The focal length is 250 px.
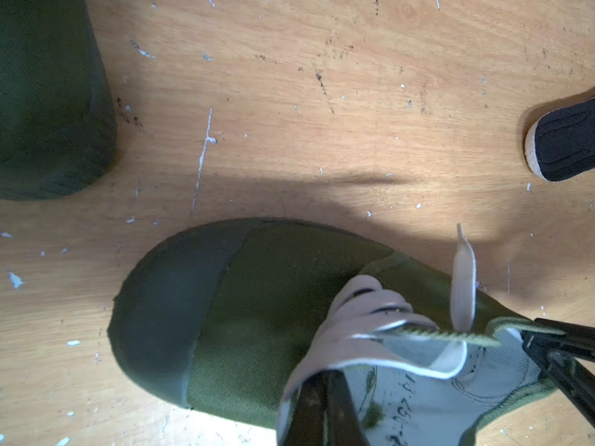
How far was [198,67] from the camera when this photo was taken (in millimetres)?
153

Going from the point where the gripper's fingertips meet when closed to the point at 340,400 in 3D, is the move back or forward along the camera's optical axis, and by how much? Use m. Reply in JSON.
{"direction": "back", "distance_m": 0.026}

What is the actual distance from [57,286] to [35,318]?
0.02m

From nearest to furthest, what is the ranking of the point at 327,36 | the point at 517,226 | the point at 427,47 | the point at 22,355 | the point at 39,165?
the point at 39,165 → the point at 22,355 → the point at 327,36 → the point at 427,47 → the point at 517,226

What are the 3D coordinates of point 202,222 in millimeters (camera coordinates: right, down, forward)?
(-55, 0, 153)

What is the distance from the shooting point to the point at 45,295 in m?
0.14

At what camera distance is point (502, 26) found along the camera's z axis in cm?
22.2

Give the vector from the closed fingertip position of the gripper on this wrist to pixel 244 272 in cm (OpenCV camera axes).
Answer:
(-3.4, -2.7, 3.6)

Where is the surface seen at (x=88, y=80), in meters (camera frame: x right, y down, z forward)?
(-0.081, -0.052, 0.105)

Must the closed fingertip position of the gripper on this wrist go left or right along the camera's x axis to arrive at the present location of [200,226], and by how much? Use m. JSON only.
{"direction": "left", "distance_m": 0.061}

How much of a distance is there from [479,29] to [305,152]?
0.667 feet

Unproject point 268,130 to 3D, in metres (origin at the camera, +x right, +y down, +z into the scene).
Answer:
(-0.018, -0.056, 0.163)

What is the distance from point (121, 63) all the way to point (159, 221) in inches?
3.20

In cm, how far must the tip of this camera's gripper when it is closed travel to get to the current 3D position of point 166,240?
9.5

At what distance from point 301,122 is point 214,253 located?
9.8cm

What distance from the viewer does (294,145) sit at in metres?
0.17

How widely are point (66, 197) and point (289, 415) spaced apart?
0.15 m

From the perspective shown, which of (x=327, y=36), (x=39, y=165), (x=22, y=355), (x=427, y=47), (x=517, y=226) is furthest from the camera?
(x=517, y=226)

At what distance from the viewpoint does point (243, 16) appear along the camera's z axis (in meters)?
0.16

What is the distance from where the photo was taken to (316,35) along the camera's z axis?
6.77 inches

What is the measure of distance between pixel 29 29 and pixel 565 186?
412mm

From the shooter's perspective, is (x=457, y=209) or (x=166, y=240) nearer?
(x=166, y=240)

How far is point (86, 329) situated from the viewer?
0.14 meters

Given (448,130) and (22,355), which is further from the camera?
(448,130)

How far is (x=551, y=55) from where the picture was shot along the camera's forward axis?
0.24 metres

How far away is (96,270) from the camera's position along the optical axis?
0.14m

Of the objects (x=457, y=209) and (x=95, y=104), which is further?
(x=457, y=209)
